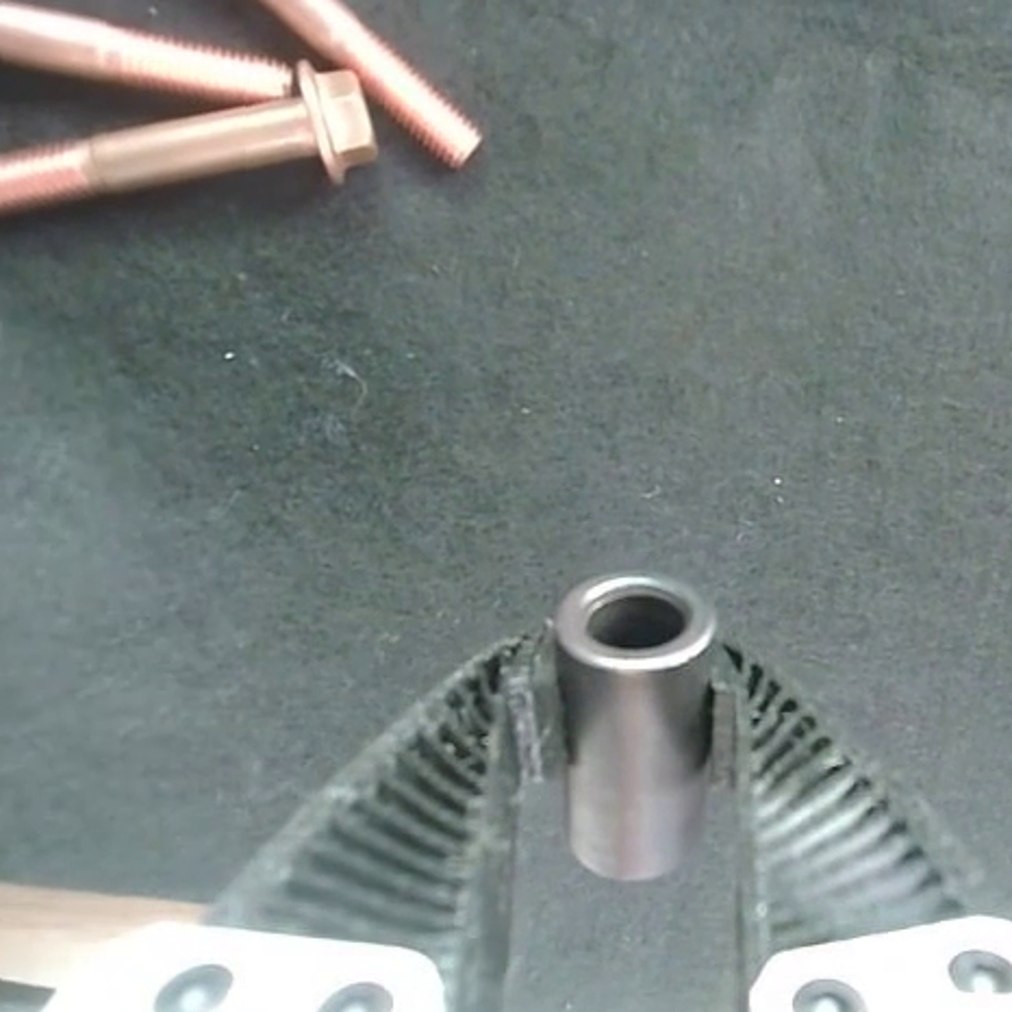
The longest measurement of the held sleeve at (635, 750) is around 0.042 meters.
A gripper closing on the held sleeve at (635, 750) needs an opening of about 0.018 meters.
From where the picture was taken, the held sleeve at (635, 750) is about 0.121 meters away.
